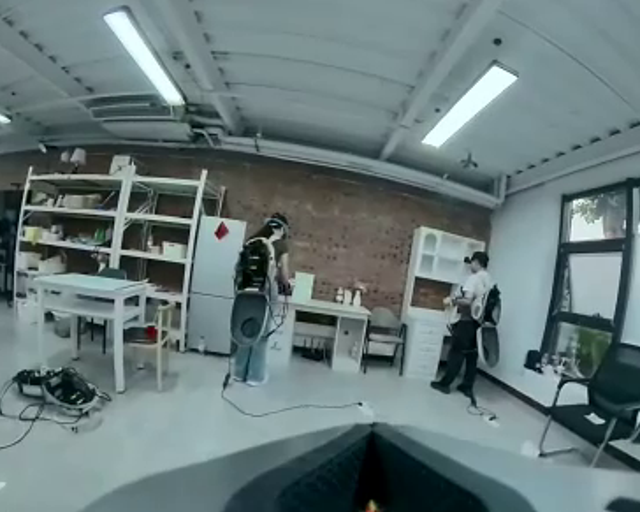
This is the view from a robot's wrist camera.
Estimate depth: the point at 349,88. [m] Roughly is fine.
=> I'd say 2.35 metres.
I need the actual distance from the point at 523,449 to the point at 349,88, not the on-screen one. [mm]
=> Around 3401 millimetres, point to point.
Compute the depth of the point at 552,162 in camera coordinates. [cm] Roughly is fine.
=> I'd say 229 centimetres.
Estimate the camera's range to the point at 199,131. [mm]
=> Close to 2998 millimetres.
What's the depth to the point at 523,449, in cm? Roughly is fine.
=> 126 centimetres from the camera.
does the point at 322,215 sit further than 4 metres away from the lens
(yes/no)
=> No.
